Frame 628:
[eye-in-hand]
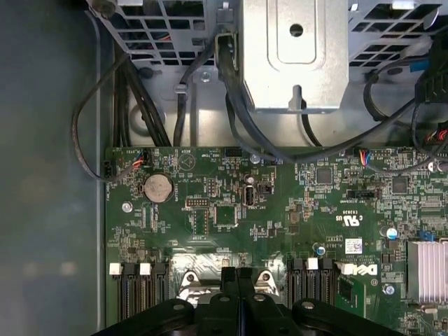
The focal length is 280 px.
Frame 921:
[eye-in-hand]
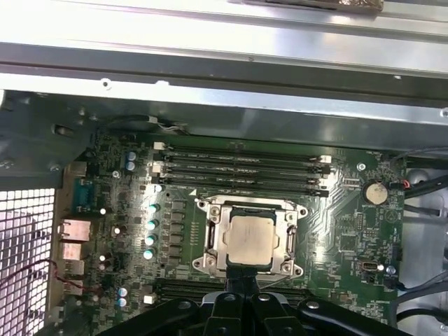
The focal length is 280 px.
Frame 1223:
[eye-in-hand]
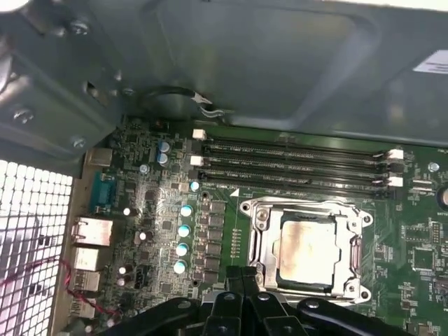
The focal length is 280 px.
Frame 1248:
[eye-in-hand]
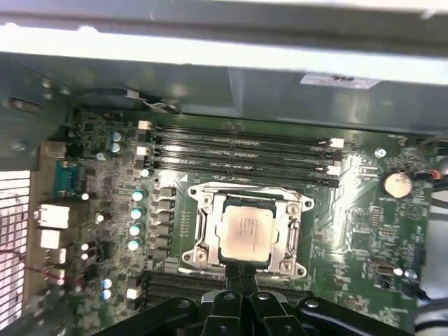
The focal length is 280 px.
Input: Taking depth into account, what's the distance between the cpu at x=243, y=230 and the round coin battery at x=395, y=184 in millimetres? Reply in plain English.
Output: The cpu at x=243, y=230 and the round coin battery at x=395, y=184 are 123 millimeters apart.
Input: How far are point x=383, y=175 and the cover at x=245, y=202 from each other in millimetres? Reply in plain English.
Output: The Euclidean distance from point x=383, y=175 to the cover at x=245, y=202 measures 112 millimeters.
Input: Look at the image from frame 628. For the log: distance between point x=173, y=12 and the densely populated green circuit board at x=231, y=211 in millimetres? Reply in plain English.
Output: Taking depth into account, point x=173, y=12 and the densely populated green circuit board at x=231, y=211 are 132 millimeters apart.
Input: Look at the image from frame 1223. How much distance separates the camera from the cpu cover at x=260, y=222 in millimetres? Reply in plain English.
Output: The distance between the lens and the cpu cover at x=260, y=222 is 209 millimeters.
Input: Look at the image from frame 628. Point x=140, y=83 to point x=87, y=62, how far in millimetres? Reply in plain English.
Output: Point x=87, y=62 lies at a distance from point x=140, y=83 of about 39 millimeters.
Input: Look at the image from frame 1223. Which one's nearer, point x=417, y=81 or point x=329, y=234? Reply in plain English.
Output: Measured from the camera, the closer of point x=417, y=81 and point x=329, y=234 is point x=417, y=81.
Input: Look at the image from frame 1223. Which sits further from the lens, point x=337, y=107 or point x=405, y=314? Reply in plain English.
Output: For point x=405, y=314 versus point x=337, y=107, the deeper object is point x=405, y=314.
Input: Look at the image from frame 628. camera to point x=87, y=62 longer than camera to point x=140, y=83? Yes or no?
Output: no
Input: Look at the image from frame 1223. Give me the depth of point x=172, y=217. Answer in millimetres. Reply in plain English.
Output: Looking through the camera, point x=172, y=217 is about 213 millimeters away.
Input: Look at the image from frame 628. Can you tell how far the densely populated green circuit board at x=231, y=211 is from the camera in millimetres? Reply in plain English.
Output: The distance from the camera to the densely populated green circuit board at x=231, y=211 comes out to 205 millimeters.
